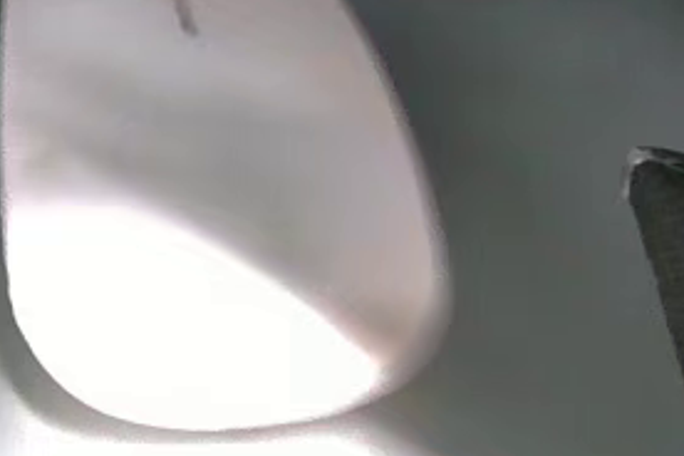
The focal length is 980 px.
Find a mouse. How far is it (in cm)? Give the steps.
Pixel: (206, 179)
Endpoints: (1, 200), (421, 168)
Size in the image = √((421 − 1)² + (200 − 168)²) = 421 px
True size ≈ 5.6 cm
Distance = focal length × true size / size in the image = 980 × 5.6 / 421 = 13.0 cm
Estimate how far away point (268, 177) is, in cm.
12.5
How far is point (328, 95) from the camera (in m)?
0.137
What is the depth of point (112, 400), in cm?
11.3
